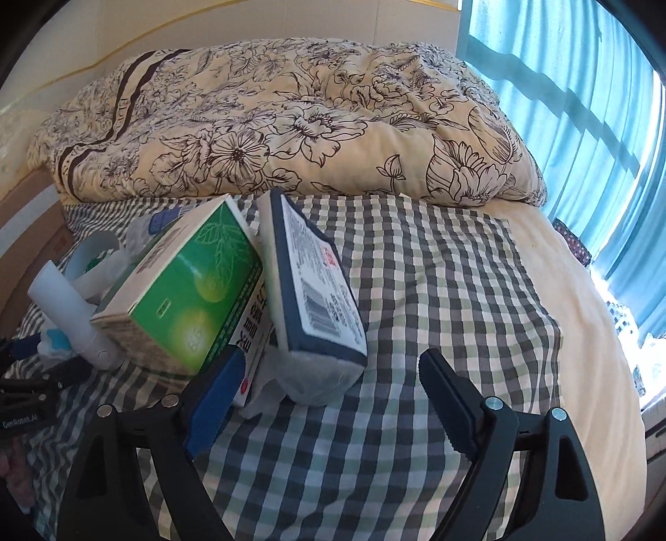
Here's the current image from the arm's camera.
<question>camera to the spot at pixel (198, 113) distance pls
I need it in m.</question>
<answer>Estimated at 0.372 m.</answer>
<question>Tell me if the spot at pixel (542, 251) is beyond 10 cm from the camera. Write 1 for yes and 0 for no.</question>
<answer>1</answer>
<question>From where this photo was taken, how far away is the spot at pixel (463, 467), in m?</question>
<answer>Maybe 0.101 m.</answer>
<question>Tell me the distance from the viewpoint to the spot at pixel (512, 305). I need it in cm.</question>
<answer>The camera is 18.2 cm from the spot at pixel (512, 305).</answer>
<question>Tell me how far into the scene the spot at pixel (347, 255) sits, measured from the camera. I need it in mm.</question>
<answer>225 mm.</answer>
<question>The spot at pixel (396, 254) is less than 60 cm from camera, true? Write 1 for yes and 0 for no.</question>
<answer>1</answer>
